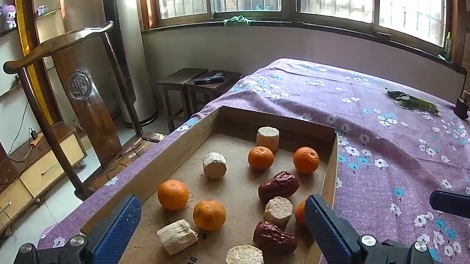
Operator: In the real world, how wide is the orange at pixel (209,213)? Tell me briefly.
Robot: Just about 3.3 cm.
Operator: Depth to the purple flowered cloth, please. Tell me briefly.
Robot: It's 26.5 cm away.
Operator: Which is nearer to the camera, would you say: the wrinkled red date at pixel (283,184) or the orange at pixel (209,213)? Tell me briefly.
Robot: The orange, by the look of it.
